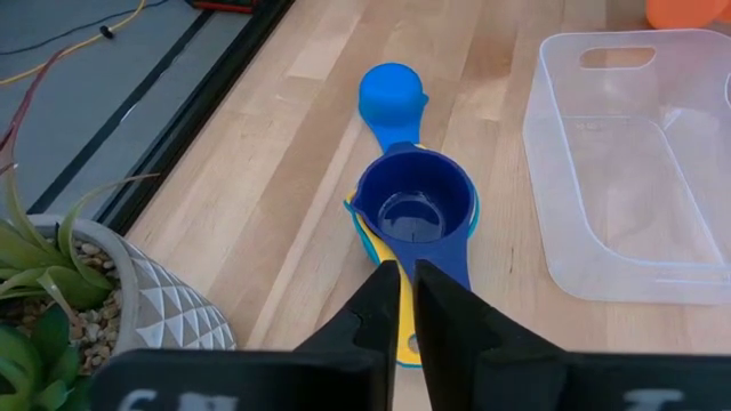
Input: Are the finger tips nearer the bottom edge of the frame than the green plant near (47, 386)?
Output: No.
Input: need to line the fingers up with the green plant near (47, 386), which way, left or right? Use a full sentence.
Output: Relative to my fingers, the green plant near (47, 386) is on my left.
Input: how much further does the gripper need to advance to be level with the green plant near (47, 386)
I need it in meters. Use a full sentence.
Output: Along where the gripper points, the separation between its tips and the green plant near (47, 386) is 0.006 meters.
